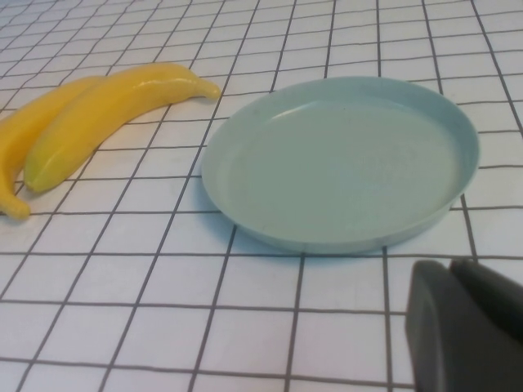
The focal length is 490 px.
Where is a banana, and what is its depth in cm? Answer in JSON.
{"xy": [133, 91], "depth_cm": 44.0}
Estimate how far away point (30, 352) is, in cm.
29.2
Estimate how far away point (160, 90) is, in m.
0.453
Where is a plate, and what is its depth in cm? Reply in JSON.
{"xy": [337, 165], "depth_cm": 36.3}
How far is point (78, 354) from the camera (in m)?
0.284
